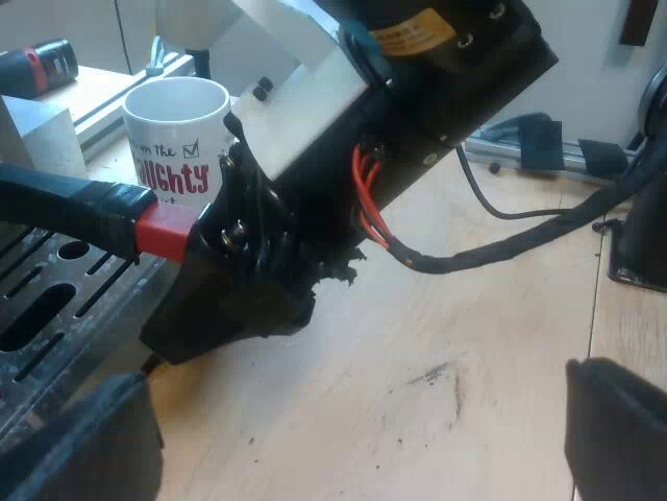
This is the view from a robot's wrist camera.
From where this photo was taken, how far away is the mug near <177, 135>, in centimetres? Roughly 46.0 cm from the viewpoint.
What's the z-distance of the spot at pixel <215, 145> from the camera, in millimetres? Roughly 479 mm from the viewpoint.
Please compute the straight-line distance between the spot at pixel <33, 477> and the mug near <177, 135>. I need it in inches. approx 16.0 in
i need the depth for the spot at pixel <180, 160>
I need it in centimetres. 47.4 cm.
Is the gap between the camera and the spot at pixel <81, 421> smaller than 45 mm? no
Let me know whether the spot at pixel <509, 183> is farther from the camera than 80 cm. no
